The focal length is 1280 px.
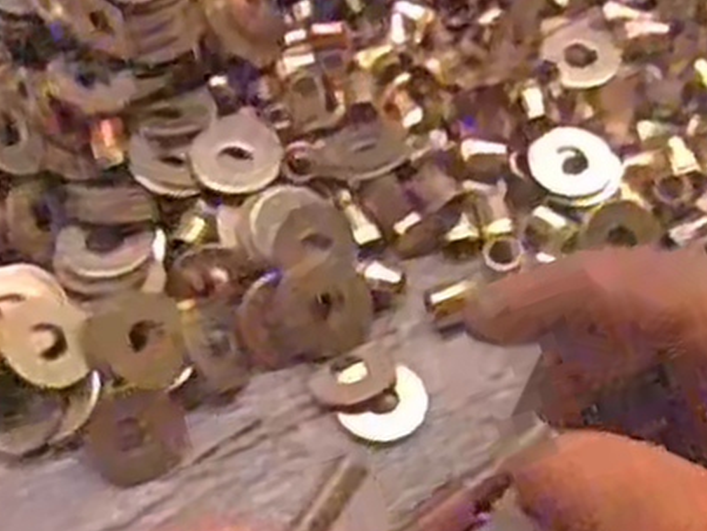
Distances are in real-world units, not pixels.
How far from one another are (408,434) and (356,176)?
64 millimetres

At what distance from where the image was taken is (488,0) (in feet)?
1.132

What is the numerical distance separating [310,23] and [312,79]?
2.1 centimetres

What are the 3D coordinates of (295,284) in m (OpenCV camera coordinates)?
(-0.013, 0.004, 0.291)

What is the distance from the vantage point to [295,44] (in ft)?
1.108

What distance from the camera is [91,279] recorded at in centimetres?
28.4

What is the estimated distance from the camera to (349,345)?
295 mm

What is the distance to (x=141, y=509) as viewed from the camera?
27.1cm

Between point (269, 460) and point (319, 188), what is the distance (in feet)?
0.221

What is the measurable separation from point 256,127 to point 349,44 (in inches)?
1.60

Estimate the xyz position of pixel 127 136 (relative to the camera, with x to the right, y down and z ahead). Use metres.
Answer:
(-0.053, -0.030, 0.302)

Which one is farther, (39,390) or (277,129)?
(277,129)

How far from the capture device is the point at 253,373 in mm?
291

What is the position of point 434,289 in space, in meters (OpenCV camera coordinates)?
(0.019, 0.006, 0.302)

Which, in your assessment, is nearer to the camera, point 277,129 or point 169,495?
point 169,495

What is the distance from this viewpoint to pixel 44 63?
0.988ft

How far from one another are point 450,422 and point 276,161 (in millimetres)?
76

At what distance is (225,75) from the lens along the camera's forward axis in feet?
1.077

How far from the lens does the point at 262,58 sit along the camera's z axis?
13.08 inches

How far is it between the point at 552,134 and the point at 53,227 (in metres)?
0.123
